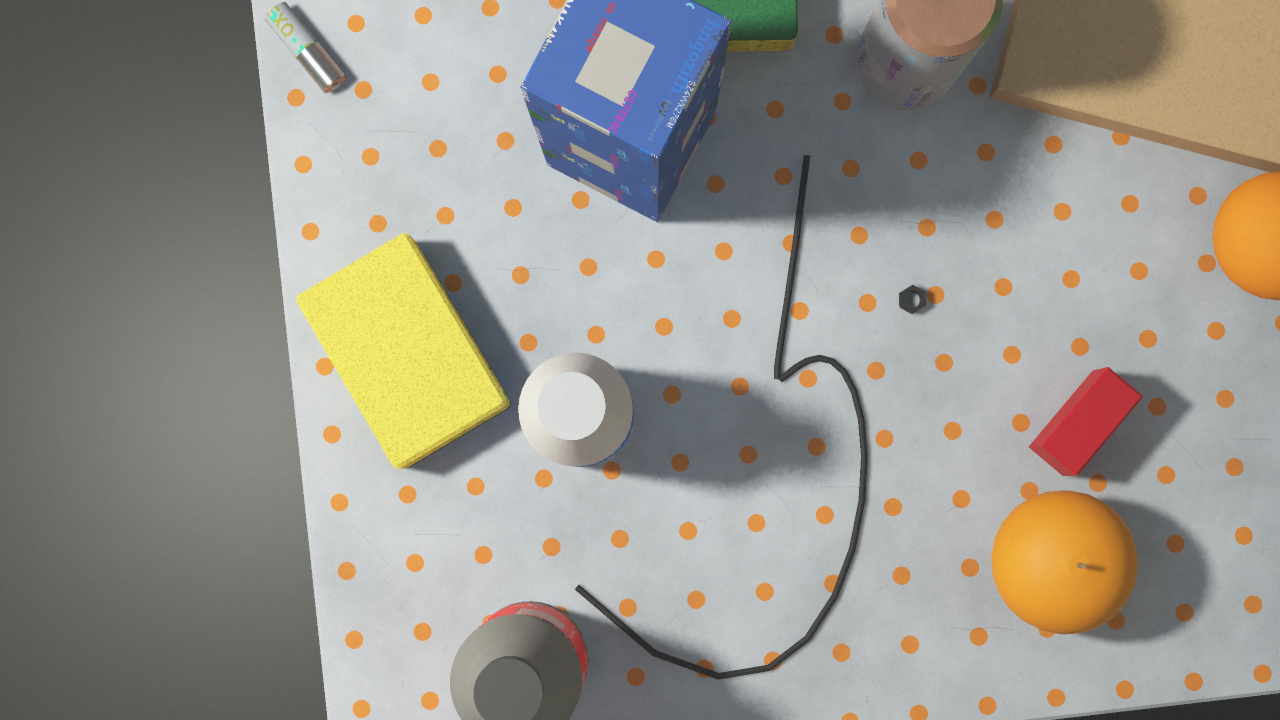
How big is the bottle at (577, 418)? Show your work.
Real size ≈ 5.3 cm
Endpoints: (561, 354), (590, 466)
Size in the image = √((590 - 561)² + (466 - 354)²) = 116 px
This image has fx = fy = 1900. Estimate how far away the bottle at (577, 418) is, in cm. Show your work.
Depth = focal length × real size / size in the image = 1900 × 5.3 / 116 = 86.8 cm
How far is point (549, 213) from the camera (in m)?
0.981
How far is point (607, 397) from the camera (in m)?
0.854
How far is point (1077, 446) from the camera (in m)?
0.936
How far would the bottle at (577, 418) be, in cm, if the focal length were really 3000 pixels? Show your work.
Depth = focal length × real size / size in the image = 3000 × 5.3 / 116 = 137.1 cm
